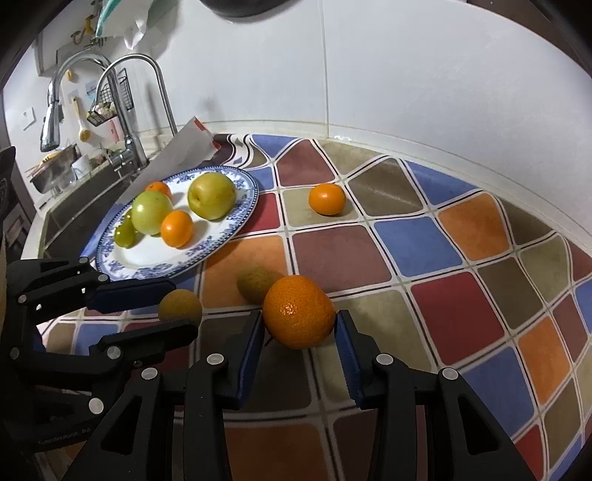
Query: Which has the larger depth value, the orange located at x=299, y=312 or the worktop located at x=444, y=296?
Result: worktop
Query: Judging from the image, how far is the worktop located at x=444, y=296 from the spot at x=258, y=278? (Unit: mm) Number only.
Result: 138
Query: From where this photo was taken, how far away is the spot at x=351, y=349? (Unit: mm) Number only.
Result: 85
